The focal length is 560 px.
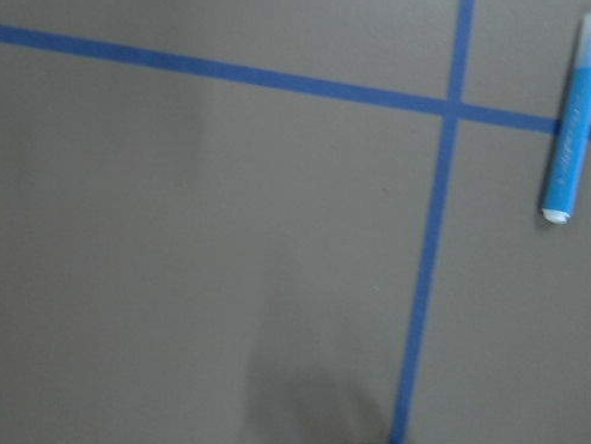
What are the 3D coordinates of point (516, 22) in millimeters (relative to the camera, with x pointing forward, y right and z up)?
(349, 138, 125)

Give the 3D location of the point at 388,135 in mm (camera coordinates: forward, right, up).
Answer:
(340, 57, 53)

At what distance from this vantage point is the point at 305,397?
34.0 centimetres

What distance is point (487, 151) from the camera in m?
0.350

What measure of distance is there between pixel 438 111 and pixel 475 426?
0.648 feet

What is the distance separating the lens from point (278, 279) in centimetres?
33.5

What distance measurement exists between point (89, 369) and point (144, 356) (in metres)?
0.032

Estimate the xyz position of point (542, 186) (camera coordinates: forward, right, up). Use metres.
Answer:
(0.356, 0.156, 0.023)

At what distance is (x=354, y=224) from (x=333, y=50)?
0.106m

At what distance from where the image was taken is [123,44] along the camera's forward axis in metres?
0.316

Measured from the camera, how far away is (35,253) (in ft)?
1.030

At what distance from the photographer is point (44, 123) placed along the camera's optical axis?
312mm

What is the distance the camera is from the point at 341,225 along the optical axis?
339mm

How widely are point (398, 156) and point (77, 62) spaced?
198 mm

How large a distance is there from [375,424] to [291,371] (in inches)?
2.44

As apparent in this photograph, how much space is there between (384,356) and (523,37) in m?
0.217

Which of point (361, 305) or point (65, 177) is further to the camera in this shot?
point (361, 305)

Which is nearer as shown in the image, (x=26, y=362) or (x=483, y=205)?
(x=26, y=362)

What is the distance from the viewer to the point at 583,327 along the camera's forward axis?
364mm

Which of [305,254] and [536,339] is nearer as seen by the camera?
[305,254]

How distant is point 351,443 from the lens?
1.133 ft
